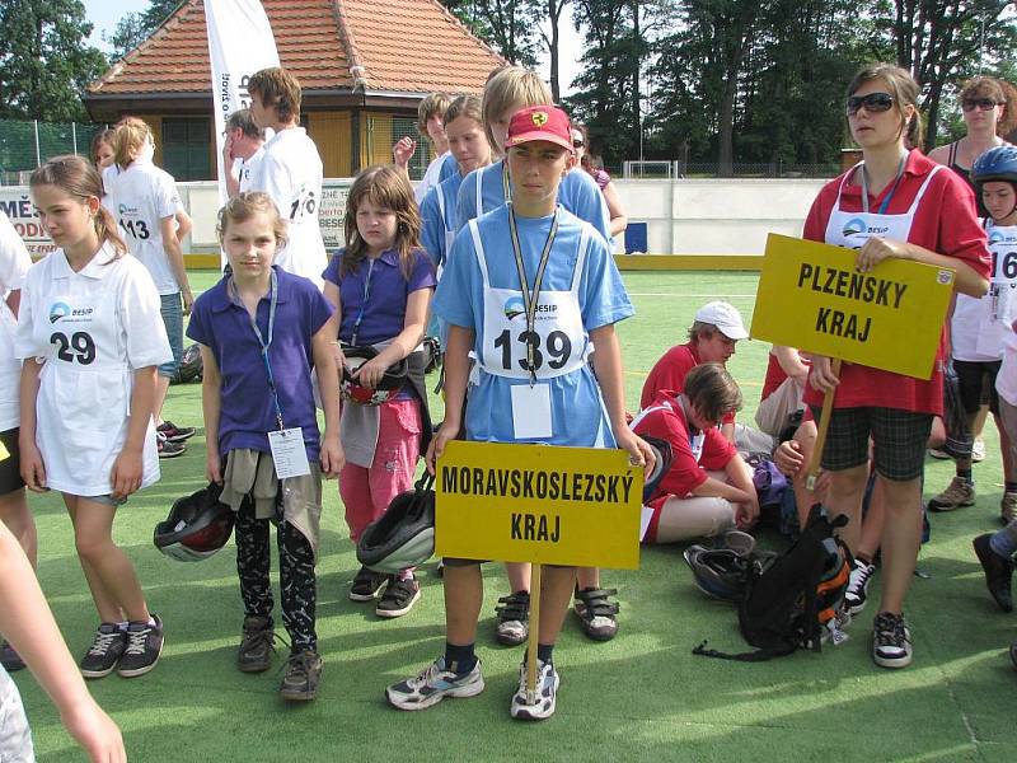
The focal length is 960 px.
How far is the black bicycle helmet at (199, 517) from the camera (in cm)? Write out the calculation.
Endpoints: (156, 547), (230, 507)
Real size ~ 29.4 cm
Size in the image = sqrt((230 - 156)**2 + (547 - 507)**2) = 84 px
Depth = focal length * real size / size in the image = 960 * 29.4 / 84 = 336.0 cm
